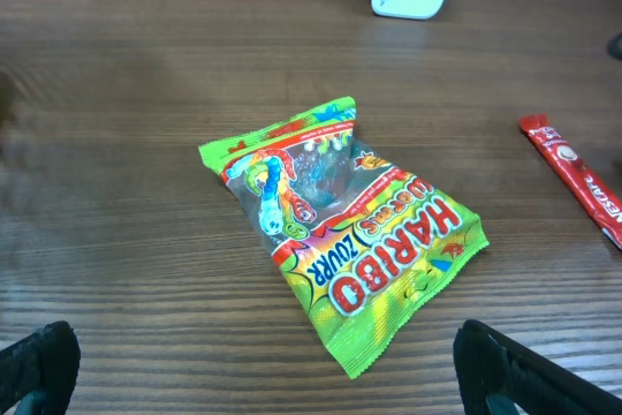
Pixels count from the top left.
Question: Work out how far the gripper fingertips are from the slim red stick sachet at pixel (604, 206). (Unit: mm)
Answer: 350 mm.

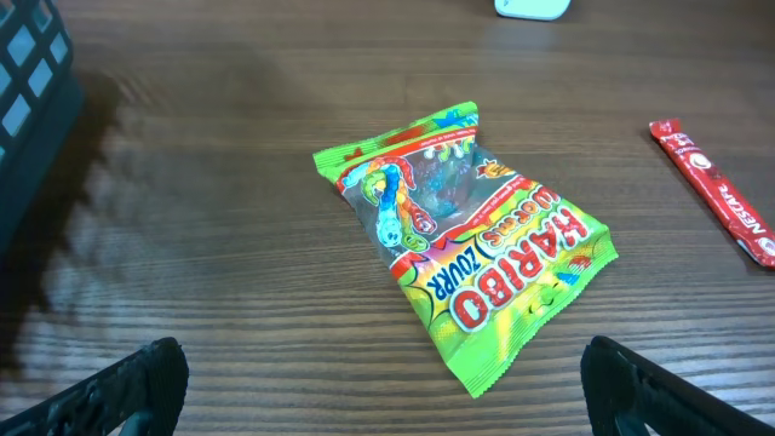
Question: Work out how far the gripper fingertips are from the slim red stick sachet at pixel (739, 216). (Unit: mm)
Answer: 350 mm.

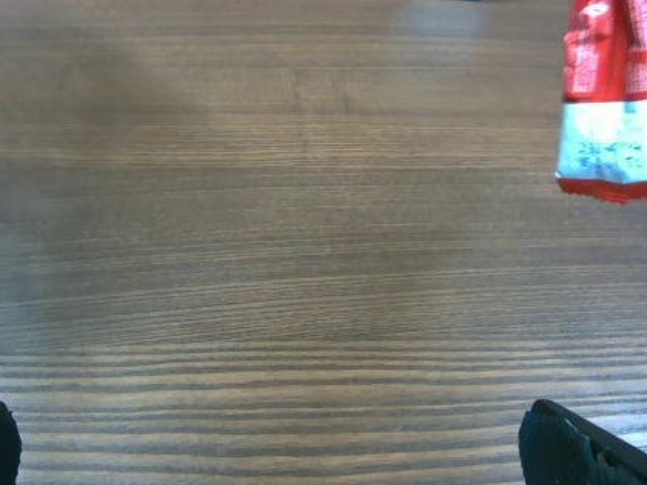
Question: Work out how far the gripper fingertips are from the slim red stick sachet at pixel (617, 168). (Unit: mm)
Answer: 130 mm.

